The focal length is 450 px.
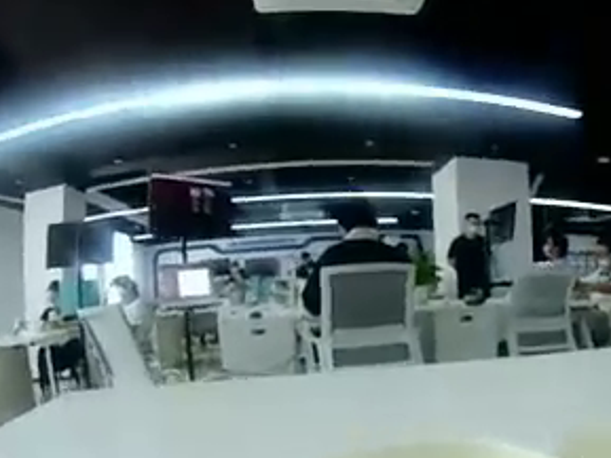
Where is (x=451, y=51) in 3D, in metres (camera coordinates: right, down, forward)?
(1.023, -1.448, 3.231)

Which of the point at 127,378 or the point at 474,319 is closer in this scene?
the point at 127,378

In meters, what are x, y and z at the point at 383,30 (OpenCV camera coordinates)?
(0.465, -1.498, 3.093)

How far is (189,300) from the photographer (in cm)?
295.7

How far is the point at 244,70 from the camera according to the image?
12.549 ft

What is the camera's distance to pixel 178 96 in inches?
151.98

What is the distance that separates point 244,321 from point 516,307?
1.712m

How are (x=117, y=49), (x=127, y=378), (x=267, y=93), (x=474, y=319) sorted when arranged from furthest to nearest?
(x=267, y=93) > (x=117, y=49) > (x=474, y=319) > (x=127, y=378)

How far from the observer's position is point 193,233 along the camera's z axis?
9.673ft

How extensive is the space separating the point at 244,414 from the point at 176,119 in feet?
15.680

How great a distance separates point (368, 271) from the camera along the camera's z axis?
7.092 feet

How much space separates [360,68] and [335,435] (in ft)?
11.974

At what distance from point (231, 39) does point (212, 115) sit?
5.101 feet

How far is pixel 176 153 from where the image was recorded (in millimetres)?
5981

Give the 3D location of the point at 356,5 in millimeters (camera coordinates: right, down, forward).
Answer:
(199, -1371, 2486)

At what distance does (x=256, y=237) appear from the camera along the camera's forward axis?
6.362 metres

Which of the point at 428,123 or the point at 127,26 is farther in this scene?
the point at 428,123

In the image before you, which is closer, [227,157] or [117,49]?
[117,49]

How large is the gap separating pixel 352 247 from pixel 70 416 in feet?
6.111

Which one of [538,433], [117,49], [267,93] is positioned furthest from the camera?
[267,93]

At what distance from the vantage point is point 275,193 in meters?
6.455

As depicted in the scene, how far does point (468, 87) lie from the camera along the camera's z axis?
12.229ft

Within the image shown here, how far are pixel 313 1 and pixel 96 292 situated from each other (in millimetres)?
2952
